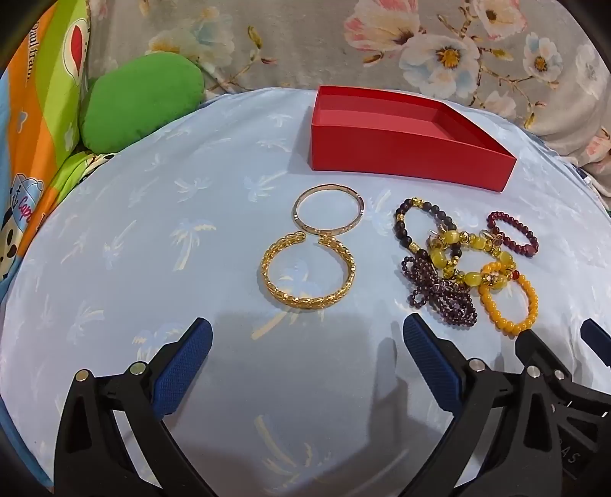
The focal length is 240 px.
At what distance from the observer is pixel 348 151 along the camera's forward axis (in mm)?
205

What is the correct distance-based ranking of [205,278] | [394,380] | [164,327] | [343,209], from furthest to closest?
[343,209] > [205,278] > [164,327] > [394,380]

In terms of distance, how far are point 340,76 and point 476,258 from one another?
1.789 feet

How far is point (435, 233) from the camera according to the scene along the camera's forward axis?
0.17 metres

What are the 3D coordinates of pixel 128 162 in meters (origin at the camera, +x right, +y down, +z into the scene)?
(-0.296, -0.144, 0.291)

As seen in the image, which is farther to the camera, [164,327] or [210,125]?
[210,125]

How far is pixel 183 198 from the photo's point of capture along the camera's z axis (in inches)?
8.13

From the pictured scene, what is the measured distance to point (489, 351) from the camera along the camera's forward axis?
10.3cm

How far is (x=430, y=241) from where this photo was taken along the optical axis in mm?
159

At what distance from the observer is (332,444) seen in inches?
3.28

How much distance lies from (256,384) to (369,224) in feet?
0.45

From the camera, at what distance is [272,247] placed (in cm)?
15.8

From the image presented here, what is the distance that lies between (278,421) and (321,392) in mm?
27

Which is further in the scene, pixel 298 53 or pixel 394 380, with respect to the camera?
pixel 298 53

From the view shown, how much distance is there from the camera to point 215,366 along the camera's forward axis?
11.1 centimetres

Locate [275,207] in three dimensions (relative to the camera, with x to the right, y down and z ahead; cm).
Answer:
(-2.5, -3.3, 19.1)

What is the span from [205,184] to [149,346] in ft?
0.54

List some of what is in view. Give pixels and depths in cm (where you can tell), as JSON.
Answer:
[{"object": "gold bangle", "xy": [307, 272]}, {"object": "blue cloth", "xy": [153, 229], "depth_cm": 18.0}, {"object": "red box", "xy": [405, 153], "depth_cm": 19.7}]
